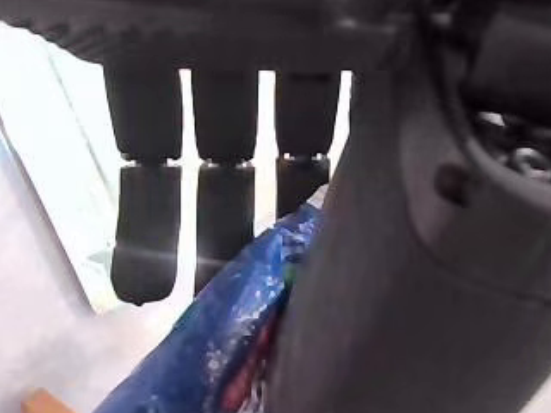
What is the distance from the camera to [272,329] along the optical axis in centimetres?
10.2

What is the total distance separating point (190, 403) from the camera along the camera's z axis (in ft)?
0.301

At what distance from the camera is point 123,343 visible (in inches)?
15.60

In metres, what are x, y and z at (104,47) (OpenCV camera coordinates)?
(-0.024, -0.022, 0.074)

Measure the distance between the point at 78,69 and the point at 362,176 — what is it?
0.322 m

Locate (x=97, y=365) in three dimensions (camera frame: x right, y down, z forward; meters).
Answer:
(-0.129, 0.115, 0.387)

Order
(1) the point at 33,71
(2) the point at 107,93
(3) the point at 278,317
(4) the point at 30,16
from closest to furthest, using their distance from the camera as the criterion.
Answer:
(4) the point at 30,16, (3) the point at 278,317, (2) the point at 107,93, (1) the point at 33,71

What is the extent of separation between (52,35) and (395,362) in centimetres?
6.3

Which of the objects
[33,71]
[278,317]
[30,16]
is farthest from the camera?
[33,71]

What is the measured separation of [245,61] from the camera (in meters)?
0.069

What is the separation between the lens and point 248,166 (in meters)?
0.147

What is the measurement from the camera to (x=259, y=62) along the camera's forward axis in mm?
69

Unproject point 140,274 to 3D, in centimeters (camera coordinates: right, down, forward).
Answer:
(-3.8, 1.9, 14.7)

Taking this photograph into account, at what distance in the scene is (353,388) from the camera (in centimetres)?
7.3

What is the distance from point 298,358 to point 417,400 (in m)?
0.021

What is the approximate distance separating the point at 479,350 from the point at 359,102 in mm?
35

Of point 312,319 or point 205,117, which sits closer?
point 312,319

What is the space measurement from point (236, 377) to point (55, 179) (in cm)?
29.2

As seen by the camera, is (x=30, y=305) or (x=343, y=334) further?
(x=30, y=305)

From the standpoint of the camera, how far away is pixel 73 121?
350 mm

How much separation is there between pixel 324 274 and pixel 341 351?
1.1 centimetres

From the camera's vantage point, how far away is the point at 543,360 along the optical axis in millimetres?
64
